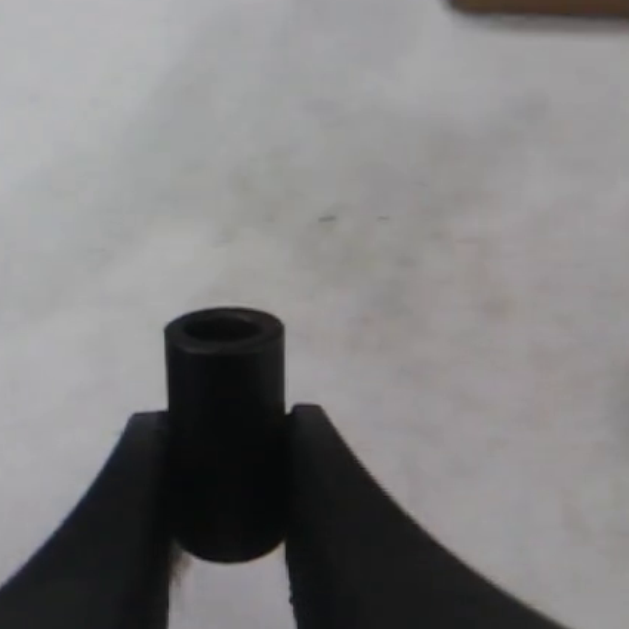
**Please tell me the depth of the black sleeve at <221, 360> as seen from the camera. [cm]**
10.3 centimetres

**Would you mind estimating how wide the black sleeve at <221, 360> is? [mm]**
18 millimetres

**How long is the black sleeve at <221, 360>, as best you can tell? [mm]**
39 millimetres

